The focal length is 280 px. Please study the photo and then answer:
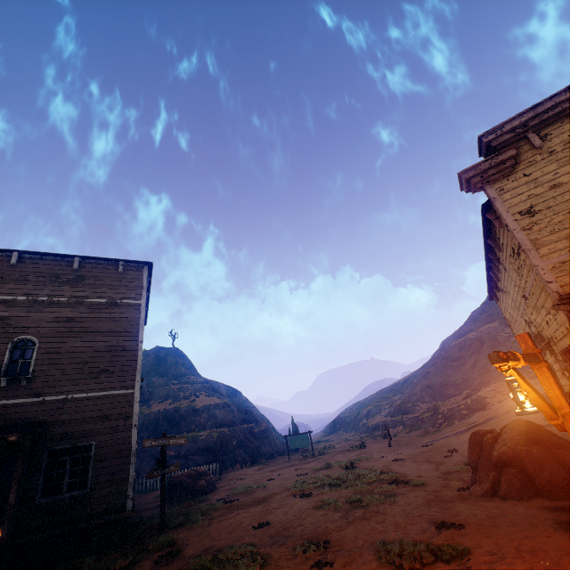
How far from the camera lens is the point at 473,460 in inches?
384

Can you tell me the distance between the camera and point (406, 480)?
12.0 m

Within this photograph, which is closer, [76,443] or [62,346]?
[76,443]

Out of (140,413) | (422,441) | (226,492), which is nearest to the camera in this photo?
(226,492)

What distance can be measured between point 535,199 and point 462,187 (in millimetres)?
1825

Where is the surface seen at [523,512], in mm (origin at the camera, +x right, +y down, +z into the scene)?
(5747, 5489, 6875)

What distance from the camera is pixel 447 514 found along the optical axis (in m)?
7.65

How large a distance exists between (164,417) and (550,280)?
3597 cm

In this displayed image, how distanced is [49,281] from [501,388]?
36.0m

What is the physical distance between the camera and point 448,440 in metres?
19.5

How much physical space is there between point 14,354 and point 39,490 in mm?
4838

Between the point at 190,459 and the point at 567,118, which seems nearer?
the point at 567,118

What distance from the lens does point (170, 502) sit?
15477mm

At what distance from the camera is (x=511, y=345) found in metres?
32.8

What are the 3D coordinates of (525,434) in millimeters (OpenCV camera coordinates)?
(7119, 4408, 8422)

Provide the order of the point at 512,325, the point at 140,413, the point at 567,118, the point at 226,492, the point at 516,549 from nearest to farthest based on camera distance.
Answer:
the point at 516,549 < the point at 567,118 < the point at 512,325 < the point at 226,492 < the point at 140,413

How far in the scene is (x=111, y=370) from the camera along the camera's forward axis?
11617 mm

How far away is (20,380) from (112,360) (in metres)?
2.86

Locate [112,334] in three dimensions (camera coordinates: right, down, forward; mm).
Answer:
(-7422, 2129, 12273)

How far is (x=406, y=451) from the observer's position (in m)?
19.7

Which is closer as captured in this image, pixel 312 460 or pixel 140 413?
pixel 312 460

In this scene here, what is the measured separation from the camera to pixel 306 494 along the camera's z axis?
40.5 ft

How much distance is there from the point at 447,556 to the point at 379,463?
12.9 meters
